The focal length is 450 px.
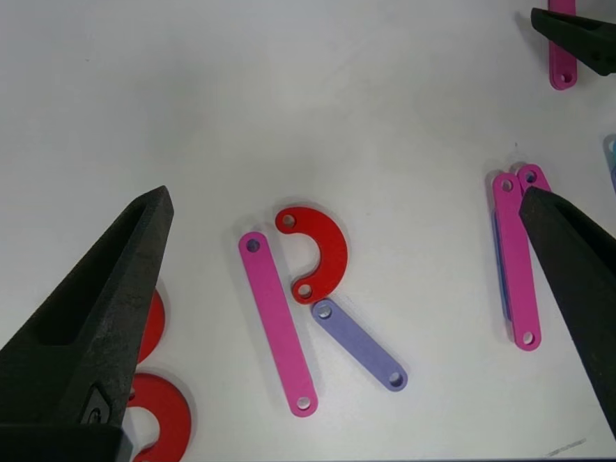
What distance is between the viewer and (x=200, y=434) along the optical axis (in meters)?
0.31

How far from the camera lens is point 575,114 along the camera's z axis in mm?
341

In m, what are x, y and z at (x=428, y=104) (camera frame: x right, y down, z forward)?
(0.090, -0.094, 0.331)

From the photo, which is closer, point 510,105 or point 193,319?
point 193,319

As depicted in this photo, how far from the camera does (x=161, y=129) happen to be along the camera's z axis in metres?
0.32

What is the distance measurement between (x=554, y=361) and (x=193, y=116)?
1.059 ft

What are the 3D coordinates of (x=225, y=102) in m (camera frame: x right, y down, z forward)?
(-0.059, -0.092, 0.319)

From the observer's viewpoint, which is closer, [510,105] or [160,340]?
[160,340]

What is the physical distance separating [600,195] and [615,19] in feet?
0.46

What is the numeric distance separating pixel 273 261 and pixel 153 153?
0.11 metres

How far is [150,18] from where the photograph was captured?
1.036 ft

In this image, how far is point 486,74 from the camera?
13.18 inches

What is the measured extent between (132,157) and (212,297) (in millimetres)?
113

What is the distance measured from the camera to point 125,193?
0.31m

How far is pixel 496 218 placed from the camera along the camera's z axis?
0.33 meters

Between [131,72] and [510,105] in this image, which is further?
[510,105]

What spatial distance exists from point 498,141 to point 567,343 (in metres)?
0.16

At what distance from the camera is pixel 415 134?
0.33 metres

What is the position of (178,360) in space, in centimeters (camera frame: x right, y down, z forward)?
(-8.9, 8.9, 31.3)

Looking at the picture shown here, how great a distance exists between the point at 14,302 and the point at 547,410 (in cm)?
38.9

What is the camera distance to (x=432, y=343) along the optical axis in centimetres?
32.9
